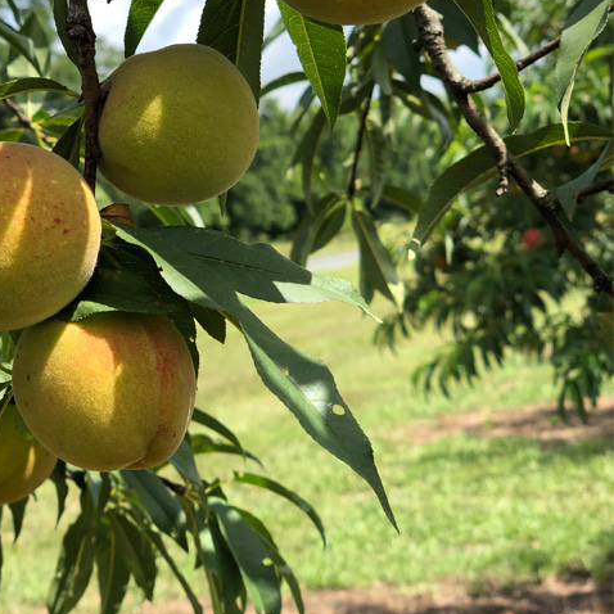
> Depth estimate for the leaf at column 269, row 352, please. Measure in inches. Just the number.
17.3
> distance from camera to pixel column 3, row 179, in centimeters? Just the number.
45.2
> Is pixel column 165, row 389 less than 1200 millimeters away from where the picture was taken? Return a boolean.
True
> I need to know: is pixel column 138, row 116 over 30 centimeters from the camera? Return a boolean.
True
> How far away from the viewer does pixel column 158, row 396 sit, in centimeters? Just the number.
46.4
